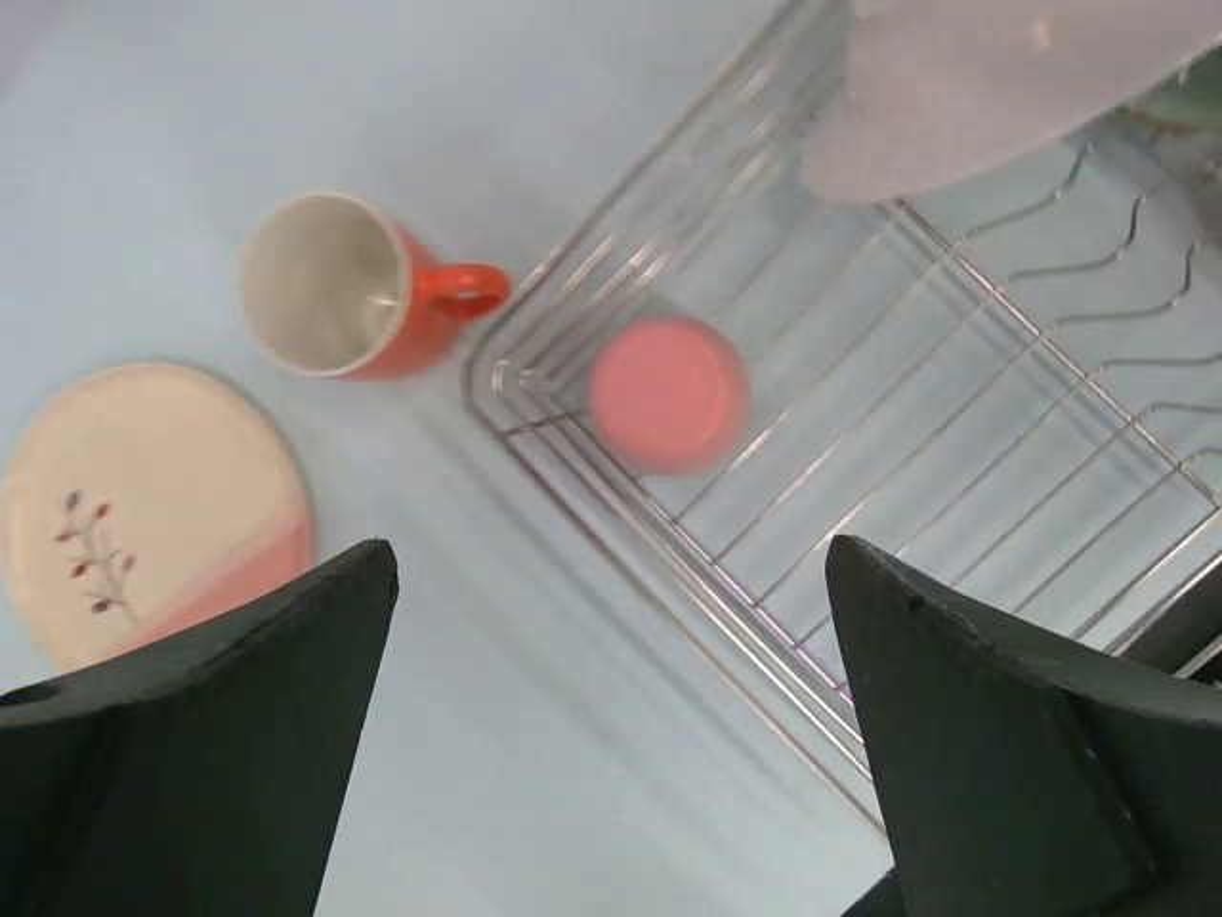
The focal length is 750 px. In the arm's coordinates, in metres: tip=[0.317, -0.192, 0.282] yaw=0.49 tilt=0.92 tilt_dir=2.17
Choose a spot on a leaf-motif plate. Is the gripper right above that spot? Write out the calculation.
Leaf-motif plate: at (155, 505)
Going straight down, the gripper lands at: (685, 512)
Gap right in the image ≈ -0.321 m
Gap up in the image ≈ 0.004 m
Image right, in the arm's axes = (cos(yaw), sin(yaw)) = (cos(0.49), sin(0.49)) = (0.882, 0.471)
Image up, in the arm's axes = (-sin(yaw), cos(yaw)) = (-0.471, 0.882)
Move = gap right × image right + gap up × image up = -0.321 × (0.882, 0.471) + 0.004 × (-0.471, 0.882) = (-0.285, -0.148) m
Goal = tip + move = (0.317, -0.192) + (-0.285, -0.148) = (0.032, -0.340) m
Distance to move = √((-0.285)² + (-0.148)²) = 0.321 m
Lined up (within 0.02 m)? 0.321 ≥ 0.02, so no
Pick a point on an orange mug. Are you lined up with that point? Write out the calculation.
Orange mug: at (354, 287)
Going straight down, the gripper lands at: (685, 512)
Gap right in the image ≈ -0.175 m
Gap up in the image ≈ 0.122 m
Image right, in the arm's axes = (cos(yaw), sin(yaw)) = (cos(0.49), sin(0.49)) = (0.882, 0.471)
Image up, in the arm's axes = (-sin(yaw), cos(yaw)) = (-0.471, 0.882)
Move = gap right × image right + gap up × image up = -0.175 × (0.882, 0.471) + 0.122 × (-0.471, 0.882) = (-0.212, 0.025) m
Goal = tip + move = (0.317, -0.192) + (-0.212, 0.025) = (0.105, -0.167) m
Distance to move = √((-0.212)² + 0.025²) = 0.213 m
Lined up (within 0.02 m)? 0.213 ≥ 0.02, so no
